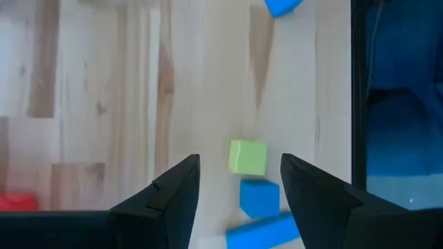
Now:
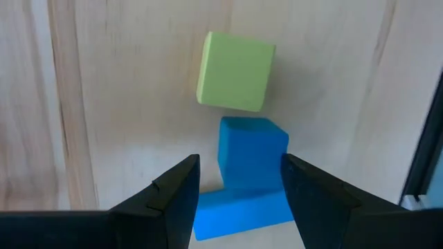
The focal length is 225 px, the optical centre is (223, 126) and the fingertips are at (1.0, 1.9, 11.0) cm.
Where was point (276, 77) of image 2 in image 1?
[269, 161]
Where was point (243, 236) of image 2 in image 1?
out of view
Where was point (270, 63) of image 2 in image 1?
[266, 152]
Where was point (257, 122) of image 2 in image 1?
[262, 182]
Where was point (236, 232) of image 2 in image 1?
out of view
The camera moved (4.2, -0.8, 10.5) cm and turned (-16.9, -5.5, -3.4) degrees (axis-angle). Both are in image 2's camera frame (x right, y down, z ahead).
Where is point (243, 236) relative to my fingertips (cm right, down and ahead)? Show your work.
In image 1: out of view, so can't triangulate
Depth by eye ~ 15.8 cm
Right of the camera = (x - centre x) * depth / focal length = (243 - 223) * 15.8 / 225 = 1.4 cm
Down from the camera = (y - centre y) * depth / focal length = (236 - 126) * 15.8 / 225 = 7.7 cm
From the fingertips = (right, down, depth) - fingertips = (1.4, 7.7, 15.8) - (1.0, 1.9, 11.0) = (0.4, 5.8, 4.8) cm
Between the fingers? no
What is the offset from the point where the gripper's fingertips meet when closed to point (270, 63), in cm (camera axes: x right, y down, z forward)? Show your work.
In image 1: (266, 152)
Lens distortion: small
Without the rotation = (266, 152) rotated by (16.9, 5.5, 3.4) degrees = (290, 88)
Disparity in y = 88 - 63 = 25 px
Pixels from centre = 88 - 126 = -38 px
Depth = (focal length * move down - pixels from centre * move ahead) / disparity = (225 * (-0.8) - (-38) * 10.5) / 25 = (-180 - (-399)) / 25 = 219 / 25 = 8.8 cm
Right of the camera = (x - centre x) * depth / focal length = (270 - 223) * 8.8 / 225 = 1.8 cm
Down from the camera = (y - centre y) * depth / focal length = (63 - 126) * 8.8 / 225 = -2.5 cm
From the fingertips = (right, down, depth) - fingertips = (1.8, -2.5, 8.8) - (1.0, 1.9, 11.0) = (0.8, -4.4, -2.2) cm
Between the fingers? no
